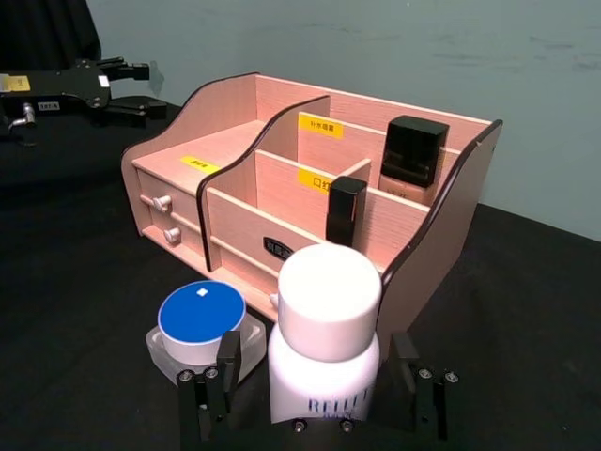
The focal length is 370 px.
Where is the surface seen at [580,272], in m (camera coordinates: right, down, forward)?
(0.269, 0.044, 0.348)

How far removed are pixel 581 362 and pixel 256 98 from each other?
1.316 feet

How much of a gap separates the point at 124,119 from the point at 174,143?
5.8cm

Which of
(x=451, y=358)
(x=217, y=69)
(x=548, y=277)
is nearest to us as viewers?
(x=451, y=358)

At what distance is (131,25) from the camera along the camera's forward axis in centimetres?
80.2

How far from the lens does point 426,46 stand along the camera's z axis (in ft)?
1.457

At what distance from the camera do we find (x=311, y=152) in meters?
0.355

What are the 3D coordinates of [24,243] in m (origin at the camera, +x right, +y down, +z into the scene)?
(-0.277, 0.018, 0.372)

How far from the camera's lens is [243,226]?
0.904ft

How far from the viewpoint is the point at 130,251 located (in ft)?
1.193

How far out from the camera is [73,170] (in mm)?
519

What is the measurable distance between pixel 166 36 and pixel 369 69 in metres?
0.469

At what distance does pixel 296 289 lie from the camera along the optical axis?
12.0 cm

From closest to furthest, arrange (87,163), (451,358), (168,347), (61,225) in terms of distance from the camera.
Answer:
(168,347) < (451,358) < (61,225) < (87,163)

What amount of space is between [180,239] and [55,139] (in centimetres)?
42.3

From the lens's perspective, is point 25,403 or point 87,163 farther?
point 87,163

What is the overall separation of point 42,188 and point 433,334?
49.3 centimetres

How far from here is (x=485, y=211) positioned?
0.440 metres

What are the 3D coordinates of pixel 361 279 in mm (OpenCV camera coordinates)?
(21, 18, 123)

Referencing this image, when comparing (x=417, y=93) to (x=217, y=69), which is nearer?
(x=417, y=93)

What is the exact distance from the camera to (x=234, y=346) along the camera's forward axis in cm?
14.9

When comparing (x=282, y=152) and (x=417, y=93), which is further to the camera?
(x=417, y=93)

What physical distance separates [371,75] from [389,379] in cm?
40.4
